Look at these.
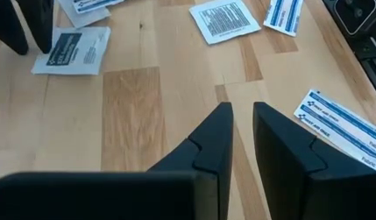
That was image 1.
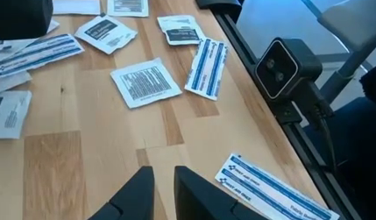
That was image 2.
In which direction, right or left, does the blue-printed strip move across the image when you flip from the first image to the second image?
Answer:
left
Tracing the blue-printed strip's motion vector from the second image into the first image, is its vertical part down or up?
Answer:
up
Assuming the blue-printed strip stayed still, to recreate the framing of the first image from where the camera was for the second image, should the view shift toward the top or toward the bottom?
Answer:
toward the bottom
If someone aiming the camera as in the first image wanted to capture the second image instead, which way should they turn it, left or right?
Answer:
right
